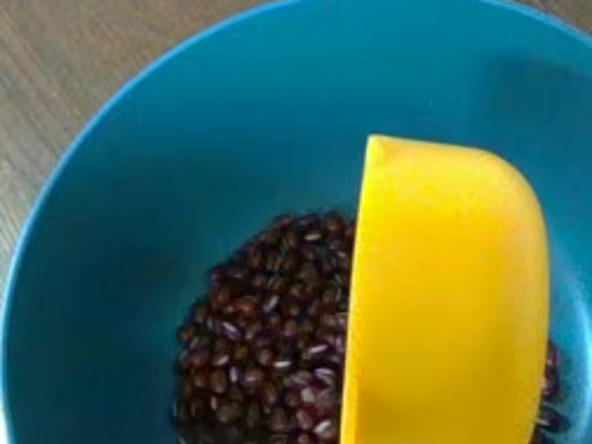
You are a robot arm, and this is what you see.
Please tell me the depth of point 189,160 as seen from the camera. No need to be exact. Say it as you would aloud. Two hundred twenty-eight millimetres.
Let me know the depth of point 487,358. No need to be exact. Say it as you would aloud. One hundred two millimetres.
In this image, which is closer: point 372,74 or point 393,428? Point 393,428.
How far back from the lens is point 384,41? No need to be exact. Say it as you would aloud. Two hundred thirteen millimetres.
How much distance separates the camera from point 104,224? No need to be exact. Say it as you would aloud. Two hundred twelve millimetres.
Along the viewing direction, how far away is point 264,125? No need to be exact. Say it as you would aloud. Two hundred thirty-six millimetres.
